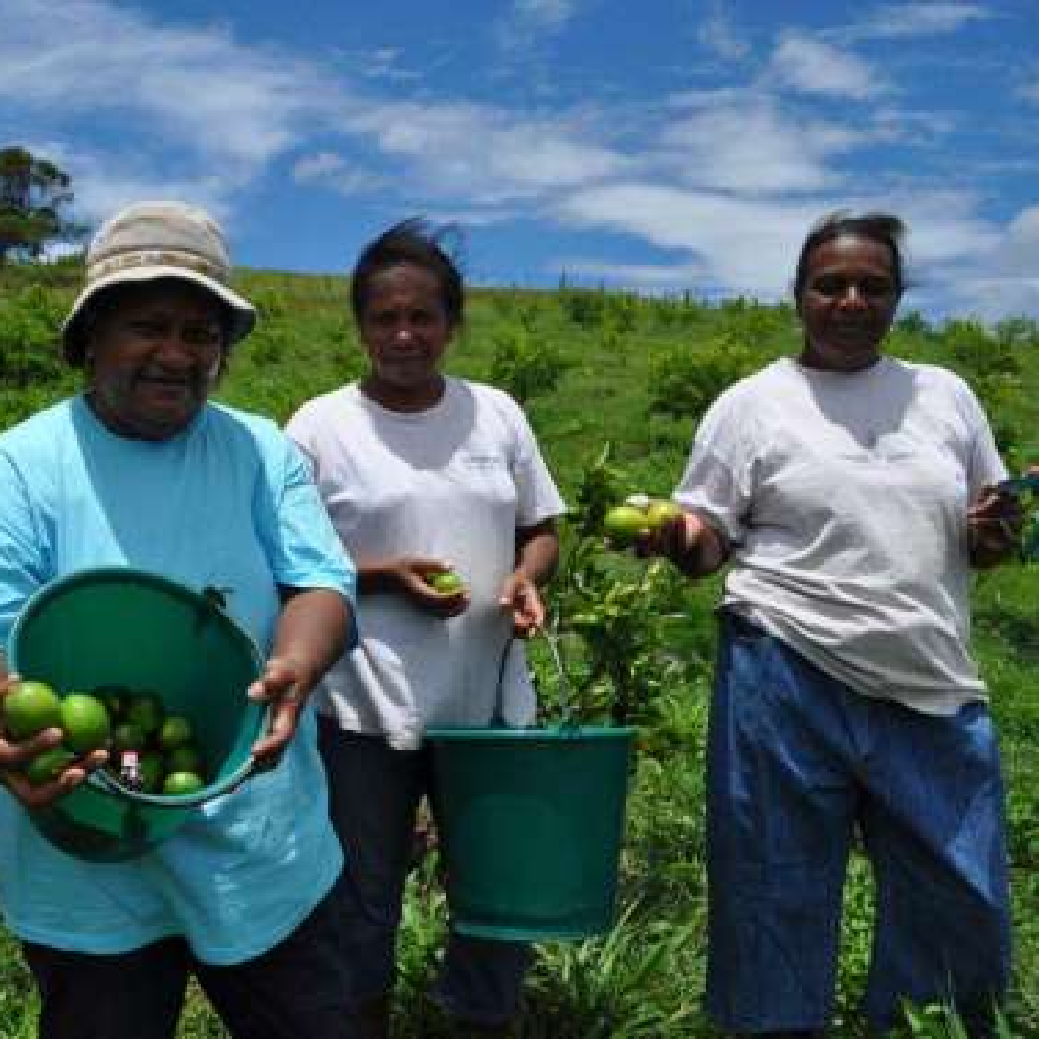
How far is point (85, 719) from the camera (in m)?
1.63
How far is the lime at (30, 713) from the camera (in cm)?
155.3
